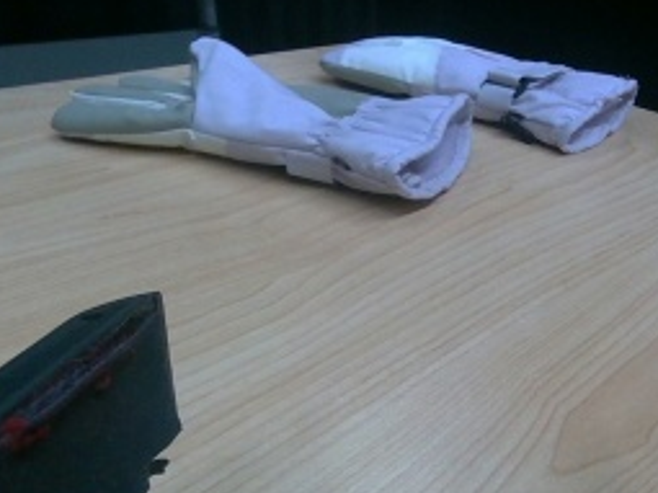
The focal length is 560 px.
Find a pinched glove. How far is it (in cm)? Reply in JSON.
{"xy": [563, 107], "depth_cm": 36.4}
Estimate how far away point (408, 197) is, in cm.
27.8
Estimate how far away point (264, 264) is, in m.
0.241
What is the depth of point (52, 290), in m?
0.217
